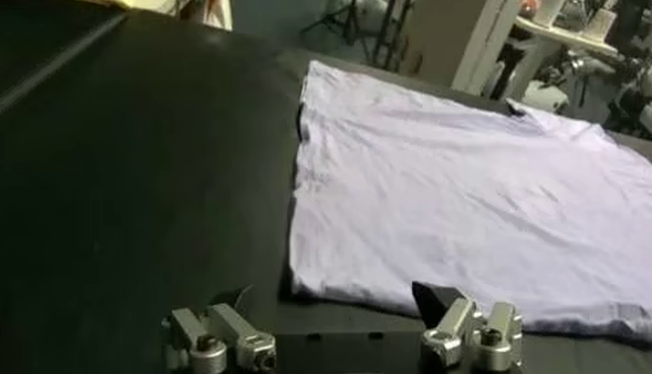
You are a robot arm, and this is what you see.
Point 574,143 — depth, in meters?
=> Around 0.629 meters.
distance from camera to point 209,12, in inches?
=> Point 209,12 sits about 44.6 inches away.
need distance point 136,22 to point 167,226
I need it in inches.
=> Straight line: 15.5 inches.
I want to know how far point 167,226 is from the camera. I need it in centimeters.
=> Estimated at 29.4 centimeters.
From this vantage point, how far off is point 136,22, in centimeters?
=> Somewhere near 56.5 centimeters.
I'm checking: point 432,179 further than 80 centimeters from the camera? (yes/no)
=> No.
